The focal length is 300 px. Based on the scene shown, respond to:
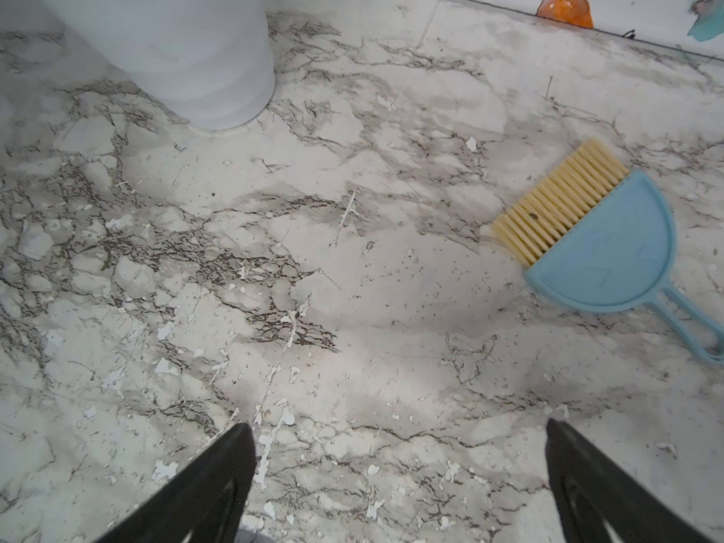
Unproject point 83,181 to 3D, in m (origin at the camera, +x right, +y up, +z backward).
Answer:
(-0.234, 0.072, -0.282)

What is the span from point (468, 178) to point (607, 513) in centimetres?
21.2

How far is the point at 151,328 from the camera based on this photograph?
0.236m

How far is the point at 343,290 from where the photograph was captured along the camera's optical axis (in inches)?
8.81

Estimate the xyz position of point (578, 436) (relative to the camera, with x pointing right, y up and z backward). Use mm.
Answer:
(62, -44, -81)

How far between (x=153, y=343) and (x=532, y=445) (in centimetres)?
26.3

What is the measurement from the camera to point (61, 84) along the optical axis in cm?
32.0

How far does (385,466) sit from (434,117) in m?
0.250

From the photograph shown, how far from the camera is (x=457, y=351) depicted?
0.201 meters

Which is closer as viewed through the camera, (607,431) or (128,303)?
(607,431)

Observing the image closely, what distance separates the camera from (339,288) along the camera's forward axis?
0.225m

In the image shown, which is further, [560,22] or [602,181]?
[560,22]

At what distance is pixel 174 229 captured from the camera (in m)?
0.257

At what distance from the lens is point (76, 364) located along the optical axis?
9.28 inches

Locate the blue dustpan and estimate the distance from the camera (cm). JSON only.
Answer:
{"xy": [613, 253], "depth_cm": 19.8}

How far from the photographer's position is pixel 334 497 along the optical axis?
18.8cm
